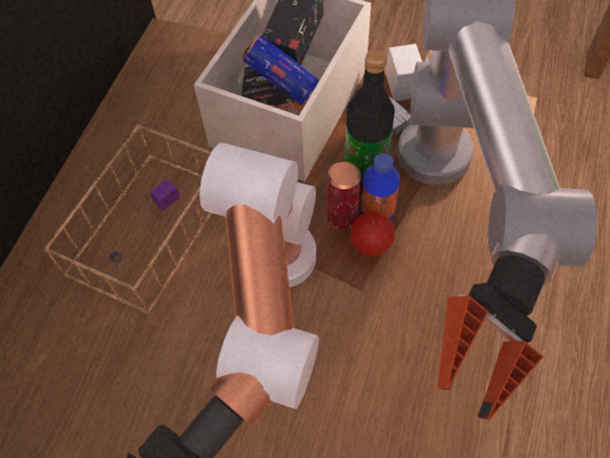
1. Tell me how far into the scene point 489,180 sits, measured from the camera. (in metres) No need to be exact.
1.19 metres
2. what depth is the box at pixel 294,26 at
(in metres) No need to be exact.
1.12 metres
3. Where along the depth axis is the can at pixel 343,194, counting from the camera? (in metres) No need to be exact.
1.05 metres
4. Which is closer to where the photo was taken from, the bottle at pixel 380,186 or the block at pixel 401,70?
the bottle
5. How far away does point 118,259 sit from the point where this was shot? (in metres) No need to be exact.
1.12 metres
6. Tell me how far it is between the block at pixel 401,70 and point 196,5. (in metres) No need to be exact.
1.72 metres
